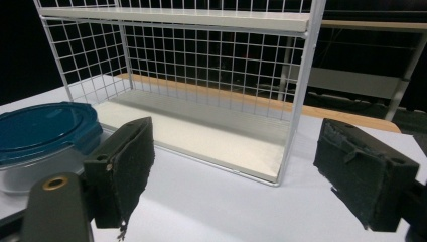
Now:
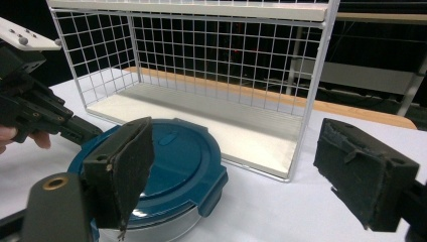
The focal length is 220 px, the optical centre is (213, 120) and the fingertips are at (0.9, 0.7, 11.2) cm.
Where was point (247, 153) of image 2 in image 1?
[237, 158]
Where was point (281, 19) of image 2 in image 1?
[267, 29]
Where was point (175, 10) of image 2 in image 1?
[166, 20]
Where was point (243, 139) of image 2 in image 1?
[233, 144]
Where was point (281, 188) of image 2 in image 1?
[270, 192]
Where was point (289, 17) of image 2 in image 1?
[274, 28]
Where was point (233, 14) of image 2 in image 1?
[222, 24]
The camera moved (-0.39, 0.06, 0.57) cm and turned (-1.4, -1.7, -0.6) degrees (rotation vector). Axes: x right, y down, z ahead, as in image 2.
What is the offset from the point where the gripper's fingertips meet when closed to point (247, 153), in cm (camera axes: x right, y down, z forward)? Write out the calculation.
Same point in image 1: (237, 158)
Lens distortion: small
With the camera's turn undone = (237, 158) rotated by (1.4, 1.7, 0.6) degrees = (243, 153)
Disparity in x = 243 − 247 = -4 px, too small to triangulate
Estimated depth ≈ 30.9 cm
Right of the camera = (x − centre x) × depth / focal length = (247 − 213) × 30.9 / 220 = 4.8 cm
Down from the camera = (y − centre y) × depth / focal length = (153 − 120) × 30.9 / 220 = 4.6 cm
Offset = (right, down, depth) − fingertips = (4.8, 4.6, 30.9) − (0.9, 0.7, 11.2) = (3.9, 3.9, 19.7) cm
If I closed now, would that point be between the fingertips? no
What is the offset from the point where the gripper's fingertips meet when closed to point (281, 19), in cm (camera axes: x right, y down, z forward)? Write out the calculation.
Same point in image 1: (267, 29)
Lens distortion: small
With the camera's turn undone = (267, 29) rotated by (1.4, 1.7, 0.6) degrees = (276, 23)
Disparity in x = 276 − 281 = -5 px, too small to triangulate
Estimated depth ≈ 20.1 cm
Right of the camera = (x − centre x) × depth / focal length = (281 − 213) × 20.1 / 220 = 6.2 cm
Down from the camera = (y − centre y) × depth / focal length = (19 − 120) × 20.1 / 220 = -9.2 cm
Offset = (right, down, depth) − fingertips = (6.2, -9.2, 20.1) − (0.9, 0.7, 11.2) = (5.3, -9.9, 8.9) cm
If I closed now, would that point be between the fingertips? no
